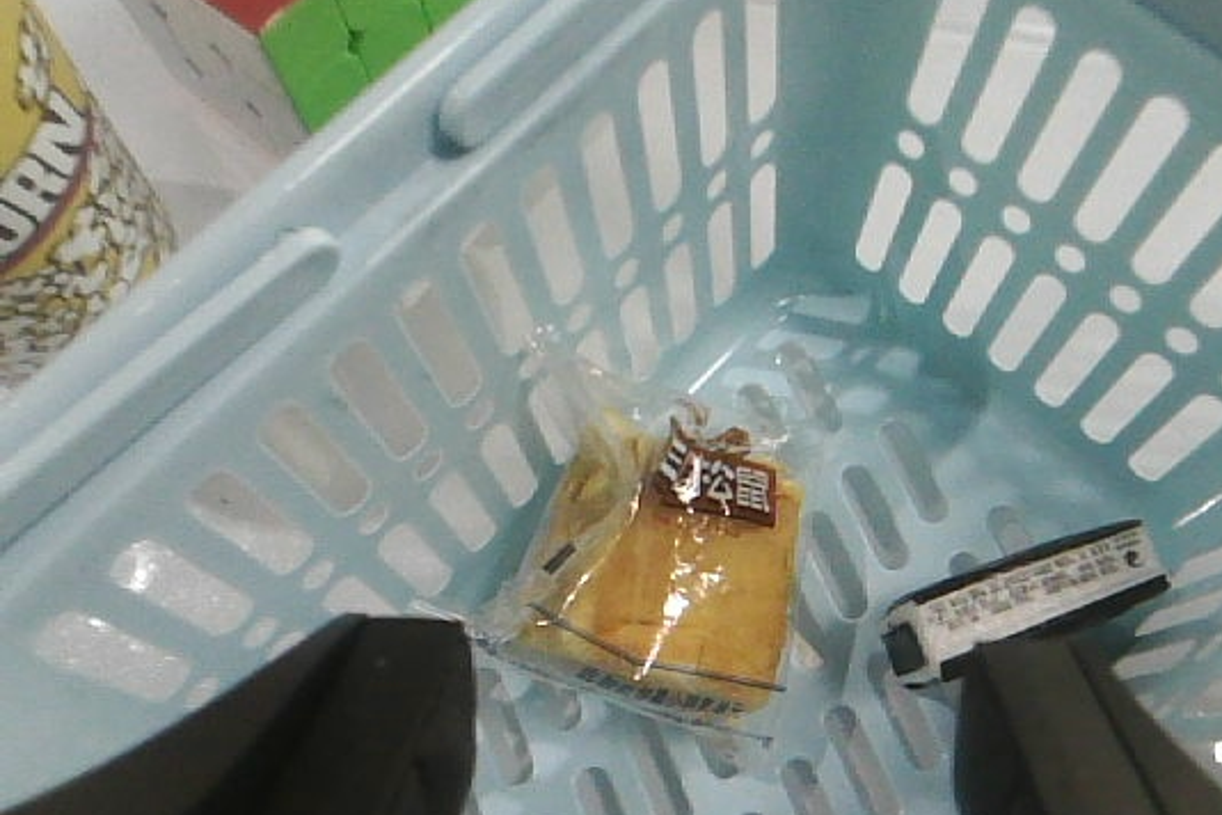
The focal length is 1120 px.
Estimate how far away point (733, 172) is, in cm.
32.4
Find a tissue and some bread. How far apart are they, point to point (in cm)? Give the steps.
Tissue: pixel (1028, 610), depth ≈ 31.7 cm
Bread: pixel (667, 580), depth ≈ 30.8 cm
Difference across the image ≈ 10.2 cm
Depth difference = 31.7 - 30.8 = 0.9 cm
Distance = √(difference across the image² + depth difference²) = √(10.2² + 0.9²) = 10.2 cm
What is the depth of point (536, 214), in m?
0.259
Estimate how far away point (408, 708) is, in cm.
9.8
